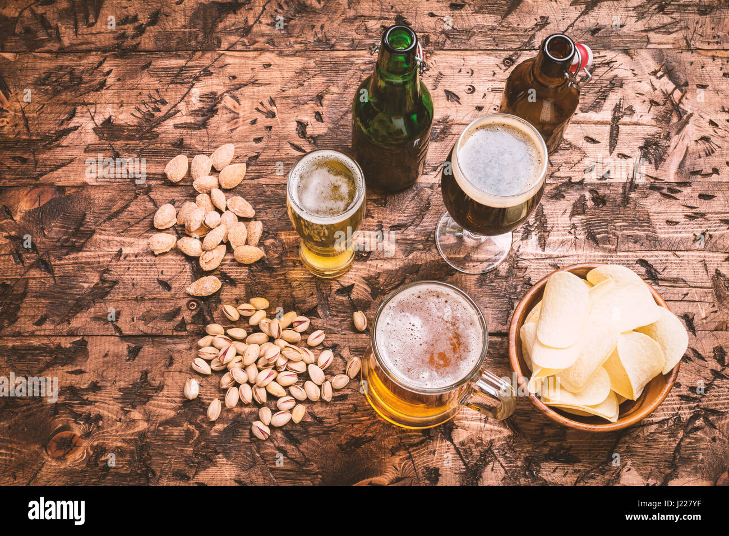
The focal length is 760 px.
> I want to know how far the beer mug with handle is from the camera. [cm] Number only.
65.3
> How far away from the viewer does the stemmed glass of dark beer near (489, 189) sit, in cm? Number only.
68.1
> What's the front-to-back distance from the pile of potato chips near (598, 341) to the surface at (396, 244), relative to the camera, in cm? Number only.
10.3
